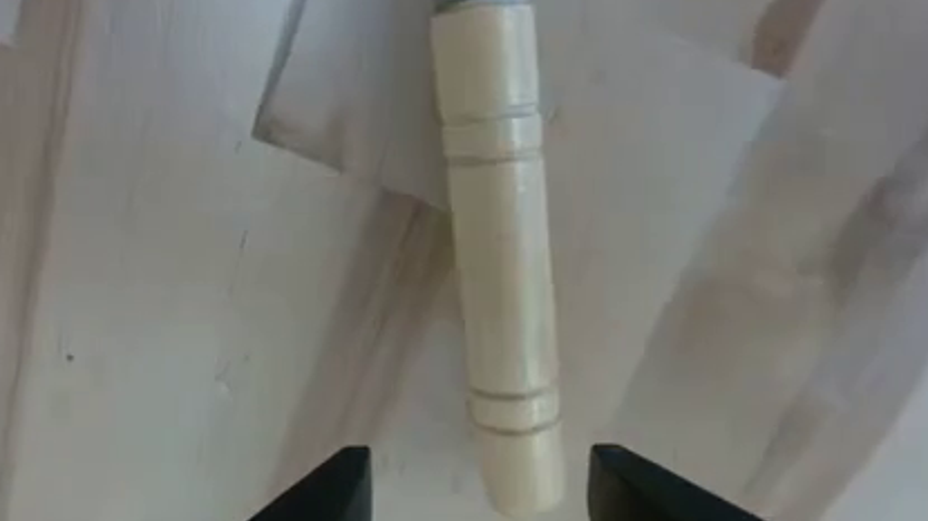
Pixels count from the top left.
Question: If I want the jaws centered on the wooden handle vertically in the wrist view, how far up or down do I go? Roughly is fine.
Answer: Should be 3 centimetres up.

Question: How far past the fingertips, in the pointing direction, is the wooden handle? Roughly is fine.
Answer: Roughly 3 centimetres ahead of the tips.

